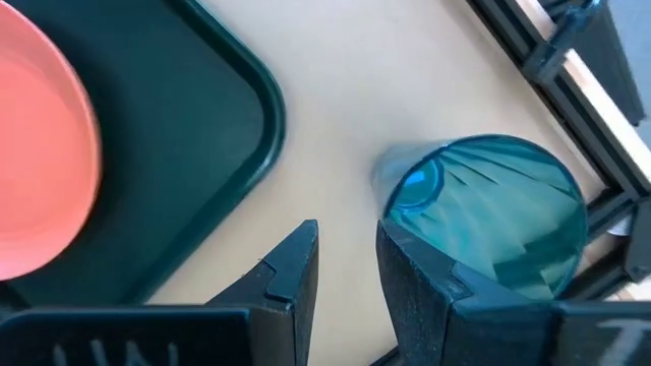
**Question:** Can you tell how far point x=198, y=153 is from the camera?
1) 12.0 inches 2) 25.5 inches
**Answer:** 1

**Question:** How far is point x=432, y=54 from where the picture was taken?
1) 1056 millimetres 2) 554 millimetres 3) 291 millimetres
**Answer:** 3

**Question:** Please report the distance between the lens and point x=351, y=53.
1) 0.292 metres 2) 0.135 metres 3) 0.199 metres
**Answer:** 1

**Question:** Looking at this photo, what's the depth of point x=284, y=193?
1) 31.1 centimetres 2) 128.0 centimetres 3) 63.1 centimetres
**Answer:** 1

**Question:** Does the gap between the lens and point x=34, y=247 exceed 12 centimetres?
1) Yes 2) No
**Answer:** 1

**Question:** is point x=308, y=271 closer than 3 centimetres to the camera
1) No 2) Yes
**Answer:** 1

